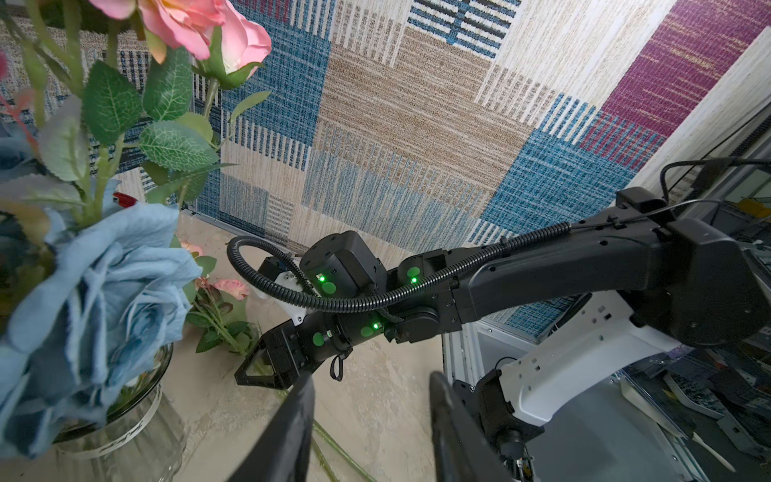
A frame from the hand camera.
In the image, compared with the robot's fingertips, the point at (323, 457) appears lower.
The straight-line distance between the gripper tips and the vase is 0.280 m.
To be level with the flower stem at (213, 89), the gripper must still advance 0.199 m.
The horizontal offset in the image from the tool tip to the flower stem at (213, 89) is 0.138 m to the left.
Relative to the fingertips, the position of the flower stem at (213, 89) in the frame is higher.
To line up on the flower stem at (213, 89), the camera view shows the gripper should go up.
